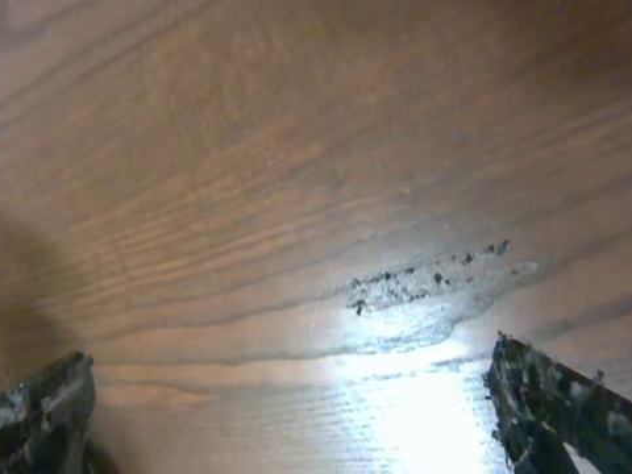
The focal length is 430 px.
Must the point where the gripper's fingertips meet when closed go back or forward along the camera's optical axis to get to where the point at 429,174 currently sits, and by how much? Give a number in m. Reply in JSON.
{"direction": "forward", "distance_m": 0.085}

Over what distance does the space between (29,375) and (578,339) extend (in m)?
0.36

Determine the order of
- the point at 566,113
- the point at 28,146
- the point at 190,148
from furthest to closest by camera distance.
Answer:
1. the point at 28,146
2. the point at 190,148
3. the point at 566,113

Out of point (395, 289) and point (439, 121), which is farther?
point (395, 289)

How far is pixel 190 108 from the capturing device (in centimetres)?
20.5

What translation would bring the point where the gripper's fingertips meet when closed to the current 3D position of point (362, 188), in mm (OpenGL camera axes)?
(29, 55, -95)

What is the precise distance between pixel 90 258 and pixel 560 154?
25.1cm

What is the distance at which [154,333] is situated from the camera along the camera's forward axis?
0.25m

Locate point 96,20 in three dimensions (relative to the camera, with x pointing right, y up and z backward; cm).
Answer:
(-11.2, 11.1, -20.7)

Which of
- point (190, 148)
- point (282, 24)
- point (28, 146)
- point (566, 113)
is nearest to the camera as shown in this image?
point (566, 113)

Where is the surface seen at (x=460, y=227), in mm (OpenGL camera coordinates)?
(59, 4, -182)

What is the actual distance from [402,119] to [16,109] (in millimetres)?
226

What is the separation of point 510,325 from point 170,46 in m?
0.20

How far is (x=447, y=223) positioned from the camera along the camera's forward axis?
18.3cm

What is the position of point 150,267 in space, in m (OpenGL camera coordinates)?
(-0.096, -0.018, -0.241)

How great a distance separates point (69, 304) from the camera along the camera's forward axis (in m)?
0.27

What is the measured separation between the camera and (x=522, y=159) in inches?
6.62

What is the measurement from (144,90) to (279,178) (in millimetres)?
85

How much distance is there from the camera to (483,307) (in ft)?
0.62

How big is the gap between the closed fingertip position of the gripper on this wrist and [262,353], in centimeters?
14.2

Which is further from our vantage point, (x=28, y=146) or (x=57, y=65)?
(x=28, y=146)

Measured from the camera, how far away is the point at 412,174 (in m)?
0.18

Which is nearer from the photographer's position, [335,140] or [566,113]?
[566,113]

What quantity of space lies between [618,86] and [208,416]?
25.7 centimetres

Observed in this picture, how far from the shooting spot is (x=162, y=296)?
9.62 inches

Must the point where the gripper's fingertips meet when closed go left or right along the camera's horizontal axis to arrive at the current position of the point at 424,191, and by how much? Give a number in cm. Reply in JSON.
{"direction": "right", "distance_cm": 5.3}

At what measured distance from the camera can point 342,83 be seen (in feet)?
0.59
